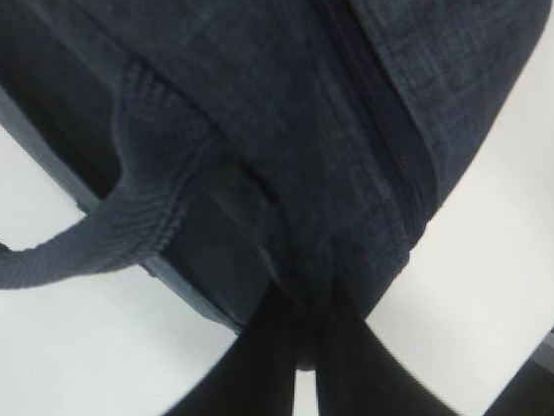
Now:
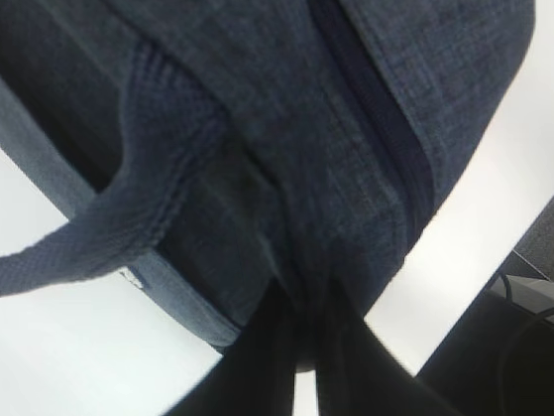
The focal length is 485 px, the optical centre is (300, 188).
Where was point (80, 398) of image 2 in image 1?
out of view
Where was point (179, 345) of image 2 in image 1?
out of view
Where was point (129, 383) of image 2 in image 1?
out of view
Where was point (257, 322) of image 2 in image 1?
on the gripper
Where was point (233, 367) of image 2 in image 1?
on the gripper
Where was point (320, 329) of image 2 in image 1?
on the gripper
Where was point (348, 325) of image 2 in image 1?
on the gripper
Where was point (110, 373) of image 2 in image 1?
out of view
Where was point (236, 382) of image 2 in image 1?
on the gripper
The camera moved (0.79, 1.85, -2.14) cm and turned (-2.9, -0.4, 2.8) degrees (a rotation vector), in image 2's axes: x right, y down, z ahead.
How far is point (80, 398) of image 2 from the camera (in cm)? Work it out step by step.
Same point in image 1: out of view, so can't triangulate
Estimated depth ≈ 23.5 cm
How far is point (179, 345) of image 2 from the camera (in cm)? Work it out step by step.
Same point in image 1: out of view, so can't triangulate
Estimated depth ≈ 24.4 cm
